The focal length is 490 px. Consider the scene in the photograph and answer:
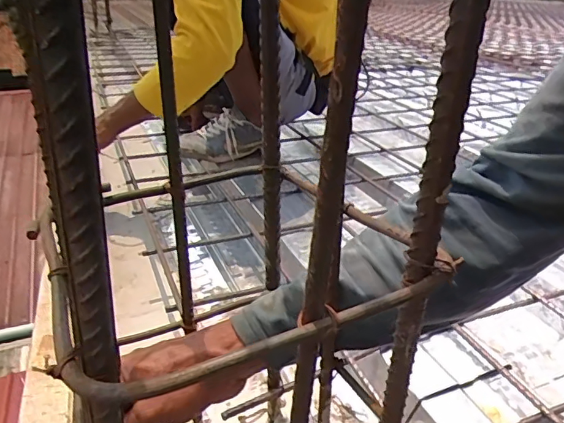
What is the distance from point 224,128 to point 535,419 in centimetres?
83.6

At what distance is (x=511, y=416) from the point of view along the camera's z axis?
501 mm

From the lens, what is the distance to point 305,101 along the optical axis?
3.707 feet

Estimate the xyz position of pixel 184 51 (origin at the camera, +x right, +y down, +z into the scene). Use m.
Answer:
(-0.161, -0.264, 0.801)

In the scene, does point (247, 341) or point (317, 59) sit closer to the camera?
point (247, 341)

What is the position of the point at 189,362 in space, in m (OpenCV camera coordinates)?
(-0.069, 0.112, 0.362)

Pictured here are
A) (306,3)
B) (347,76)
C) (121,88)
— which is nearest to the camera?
(347,76)

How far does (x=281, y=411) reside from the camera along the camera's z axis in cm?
53.1

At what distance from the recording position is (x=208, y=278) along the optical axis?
2.630 feet

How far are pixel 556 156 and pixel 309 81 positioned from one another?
84.1 cm

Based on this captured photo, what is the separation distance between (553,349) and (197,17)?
714mm

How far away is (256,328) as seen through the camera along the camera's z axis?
362 mm

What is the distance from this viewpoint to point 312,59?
44.09 inches

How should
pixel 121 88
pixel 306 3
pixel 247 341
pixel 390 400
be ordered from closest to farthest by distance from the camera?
pixel 390 400
pixel 247 341
pixel 306 3
pixel 121 88

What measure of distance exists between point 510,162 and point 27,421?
1.370 ft

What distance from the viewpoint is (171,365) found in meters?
0.363

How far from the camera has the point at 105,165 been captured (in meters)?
1.069

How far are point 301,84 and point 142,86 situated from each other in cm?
36.2

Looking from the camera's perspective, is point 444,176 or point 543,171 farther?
point 543,171

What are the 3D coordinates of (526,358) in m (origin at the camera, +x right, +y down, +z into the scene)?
(0.322, 0.193, 0.637)

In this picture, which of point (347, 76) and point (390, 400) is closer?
point (347, 76)

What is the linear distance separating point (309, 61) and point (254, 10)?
1.071 ft

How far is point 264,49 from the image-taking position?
1.074ft
